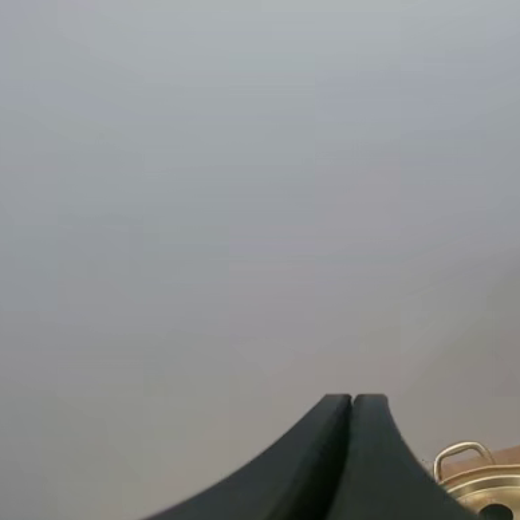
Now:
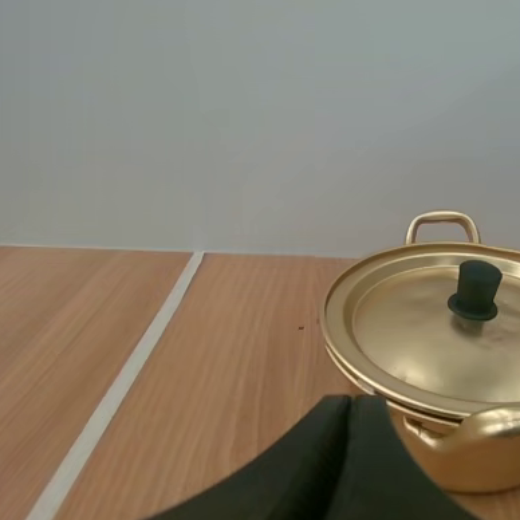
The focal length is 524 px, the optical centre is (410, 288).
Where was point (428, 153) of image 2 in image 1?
[433, 381]
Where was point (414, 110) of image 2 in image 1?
[414, 354]
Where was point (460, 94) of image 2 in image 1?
[445, 333]
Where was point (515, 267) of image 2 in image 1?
out of view
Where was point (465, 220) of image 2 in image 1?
[478, 446]
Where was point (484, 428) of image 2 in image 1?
out of view
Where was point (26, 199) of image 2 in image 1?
[126, 501]
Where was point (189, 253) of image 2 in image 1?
hidden
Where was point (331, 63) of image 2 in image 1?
[342, 341]
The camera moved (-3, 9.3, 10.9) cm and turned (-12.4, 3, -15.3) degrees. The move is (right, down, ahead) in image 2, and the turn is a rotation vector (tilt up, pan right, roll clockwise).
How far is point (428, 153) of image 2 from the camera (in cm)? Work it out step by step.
In image 1: (433, 381)
Lens distortion: small
Corrected for the turn = (433, 381) rotated by (12.4, -3, 15.3) degrees = (396, 267)
Disparity in y = 267 − 153 = 114 px
Pixels from centre = 267 − 288 = -21 px
Depth = (focal length × move down − pixels from centre × move ahead) ÷ disparity = (524 × 9.3 − (-21) × 10.9) ÷ 114 = (4873.2 − (-228.9)) ÷ 114 = 5102.1 ÷ 114 = 44.8 cm
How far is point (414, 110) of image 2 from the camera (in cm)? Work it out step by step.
In image 1: (414, 354)
Lens distortion: small
Corrected for the turn = (414, 354) rotated by (12.4, -3, 15.3) degrees = (384, 237)
Disparity in y = 237 − 110 = 127 px
Pixels from centre = 237 − 288 = -51 px
Depth = (focal length × move down − pixels from centre × move ahead) ÷ disparity = (524 × 9.3 − (-51) × 10.9) ÷ 127 = (4873.2 − (-555.9)) ÷ 127 = 5429.1 ÷ 127 = 42.7 cm
